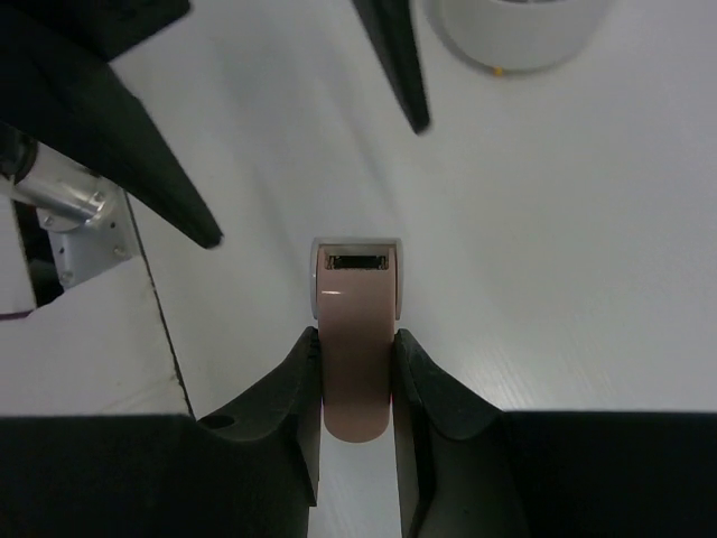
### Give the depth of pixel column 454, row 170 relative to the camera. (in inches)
15.3 inches

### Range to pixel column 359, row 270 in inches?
4.9 inches

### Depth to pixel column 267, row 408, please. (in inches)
3.2 inches

